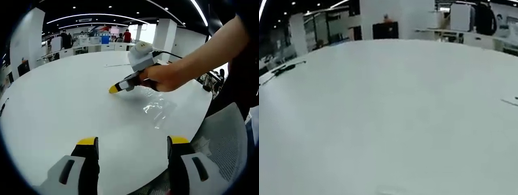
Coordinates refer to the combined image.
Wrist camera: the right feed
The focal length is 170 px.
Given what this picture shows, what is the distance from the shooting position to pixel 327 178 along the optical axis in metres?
0.151

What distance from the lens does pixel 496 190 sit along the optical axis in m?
0.107

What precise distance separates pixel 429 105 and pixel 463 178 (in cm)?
14.1

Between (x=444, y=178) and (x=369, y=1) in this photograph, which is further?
(x=369, y=1)

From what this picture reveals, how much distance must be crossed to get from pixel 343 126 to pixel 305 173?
0.090m

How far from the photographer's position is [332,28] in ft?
16.648

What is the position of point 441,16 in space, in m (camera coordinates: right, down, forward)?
(0.674, -1.203, 2.101)

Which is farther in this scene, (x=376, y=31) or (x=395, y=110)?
(x=376, y=31)

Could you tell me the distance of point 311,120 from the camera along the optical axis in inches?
10.35

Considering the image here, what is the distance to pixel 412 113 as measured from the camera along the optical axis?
0.239 meters

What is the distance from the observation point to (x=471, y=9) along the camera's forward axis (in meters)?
1.777

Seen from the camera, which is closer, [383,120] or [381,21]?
[383,120]

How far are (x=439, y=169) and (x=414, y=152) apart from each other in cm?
3.5

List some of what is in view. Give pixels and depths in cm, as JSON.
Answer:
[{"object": "table", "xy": [410, 111], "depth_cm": 24.7}]

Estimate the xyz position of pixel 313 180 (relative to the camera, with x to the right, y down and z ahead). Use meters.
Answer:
(-0.086, 0.082, 0.150)

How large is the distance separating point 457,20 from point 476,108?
2098 millimetres

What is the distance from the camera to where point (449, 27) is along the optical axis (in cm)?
206.2

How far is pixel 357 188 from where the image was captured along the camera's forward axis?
137 millimetres
